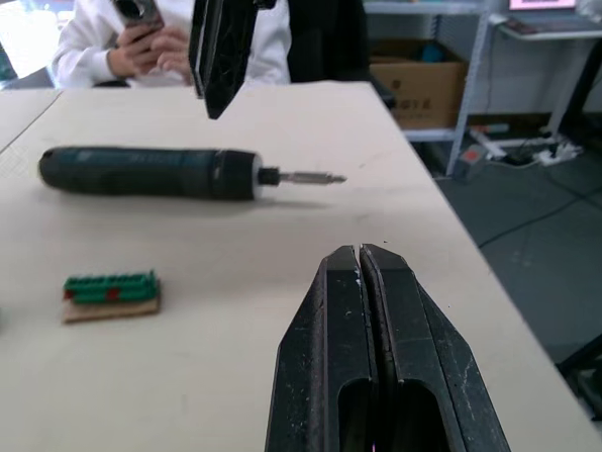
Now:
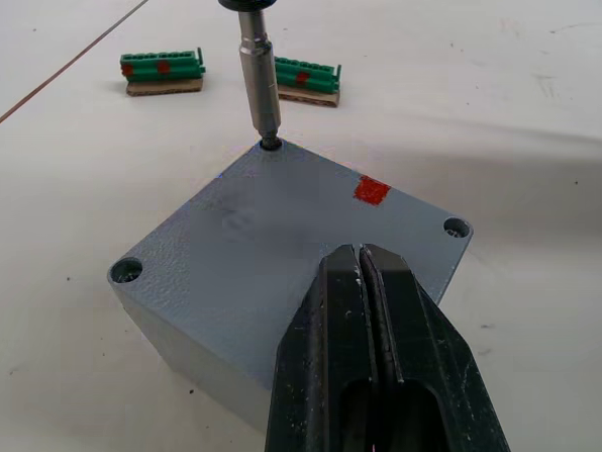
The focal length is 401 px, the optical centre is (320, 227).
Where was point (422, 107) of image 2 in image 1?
[249, 286]
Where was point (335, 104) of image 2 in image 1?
[156, 310]
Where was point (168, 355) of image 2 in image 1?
out of view
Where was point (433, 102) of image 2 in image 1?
[260, 276]
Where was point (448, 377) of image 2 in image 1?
on the gripper
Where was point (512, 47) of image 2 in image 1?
[329, 190]
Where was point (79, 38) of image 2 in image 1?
out of view
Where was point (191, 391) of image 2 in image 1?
out of view
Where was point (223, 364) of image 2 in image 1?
out of view
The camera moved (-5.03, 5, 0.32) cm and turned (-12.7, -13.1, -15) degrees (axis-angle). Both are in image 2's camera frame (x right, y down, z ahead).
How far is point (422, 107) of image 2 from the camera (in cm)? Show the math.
In image 1: (249, 286)
Lens distortion: small
With the camera's turn undone = (249, 286) rotated by (12.7, 13.1, 15) degrees = (340, 189)
Parallax in x = 340 - 422 = -82 px
Pixels from centre = 340 - 320 = 20 px
Depth = (focal length × move right - pixels from centre × move ahead) / parallax = (401 × (-5.03) - 20 × 0.32) / (-82) = (-2017.03 - 6.4) / (-82) = -2023.43 / (-82) = 24.7 cm
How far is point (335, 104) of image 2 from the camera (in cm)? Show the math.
In image 1: (156, 310)
Lens distortion: small
With the camera's turn undone = (156, 310) rotated by (12.7, 13.1, 15) degrees = (253, 188)
Parallax in y = 188 - 104 = 84 px
Pixels from centre = 188 - 227 = -39 px
Depth = (focal length × move down - pixels from centre × move ahead) / parallax = (401 × 5 - (-39) × 0.32) / 84 = (2005 - (-12.48)) / 84 = 2017.48 / 84 = 24.0 cm
